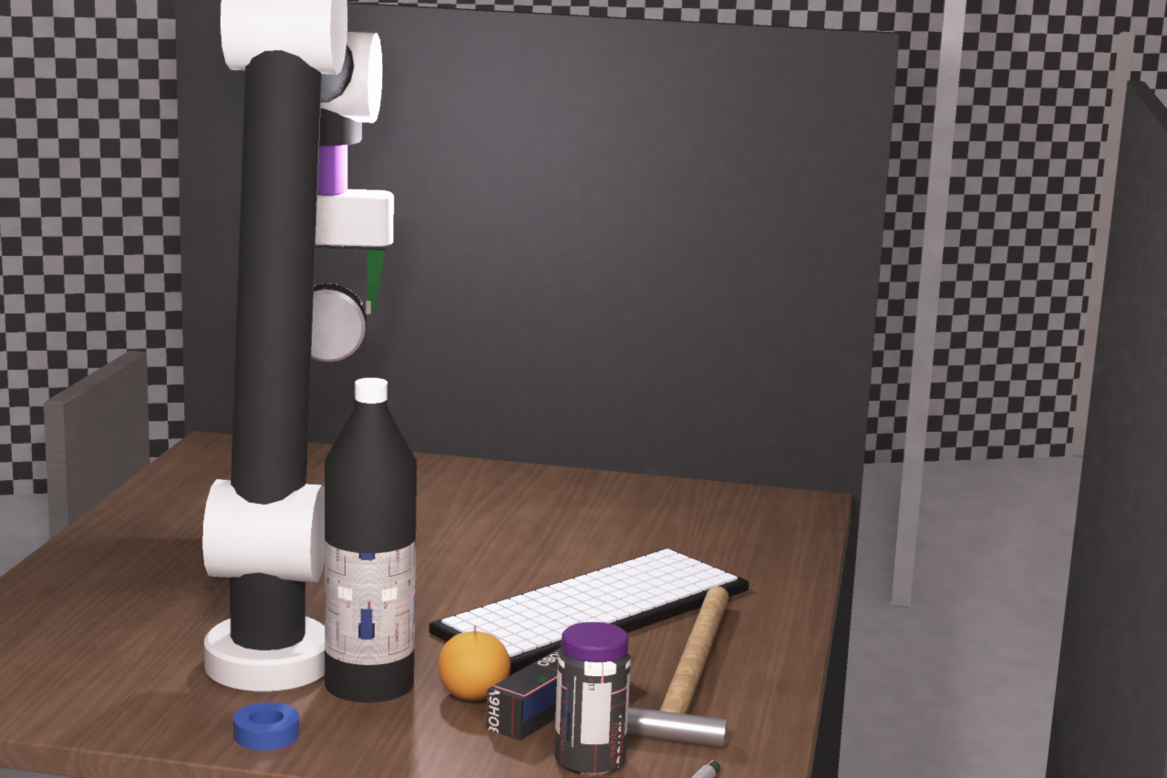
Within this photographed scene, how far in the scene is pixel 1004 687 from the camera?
10.967 feet

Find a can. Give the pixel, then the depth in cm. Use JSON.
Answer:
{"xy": [336, 322], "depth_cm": 212.4}

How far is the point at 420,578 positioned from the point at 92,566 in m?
0.37

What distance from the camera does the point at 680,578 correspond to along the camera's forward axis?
2126mm

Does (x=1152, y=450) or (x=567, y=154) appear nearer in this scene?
(x=1152, y=450)

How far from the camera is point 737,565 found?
2215 mm

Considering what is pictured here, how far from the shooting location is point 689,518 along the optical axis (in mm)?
2361

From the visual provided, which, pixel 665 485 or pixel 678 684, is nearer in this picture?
pixel 678 684

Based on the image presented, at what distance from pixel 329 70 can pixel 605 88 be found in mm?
642

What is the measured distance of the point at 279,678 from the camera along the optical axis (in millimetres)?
1837

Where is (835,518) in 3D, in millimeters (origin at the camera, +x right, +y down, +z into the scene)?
(318, 164, 2381)

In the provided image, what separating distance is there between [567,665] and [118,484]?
201.1 cm

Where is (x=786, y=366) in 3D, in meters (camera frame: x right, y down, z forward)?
(0.263, -0.029, 2.445)

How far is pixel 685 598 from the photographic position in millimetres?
2077

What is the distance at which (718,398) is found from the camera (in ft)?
8.11

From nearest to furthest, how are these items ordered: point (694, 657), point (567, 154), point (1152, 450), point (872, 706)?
point (1152, 450) → point (694, 657) → point (567, 154) → point (872, 706)

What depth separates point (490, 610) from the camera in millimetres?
2017

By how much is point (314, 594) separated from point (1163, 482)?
0.92m
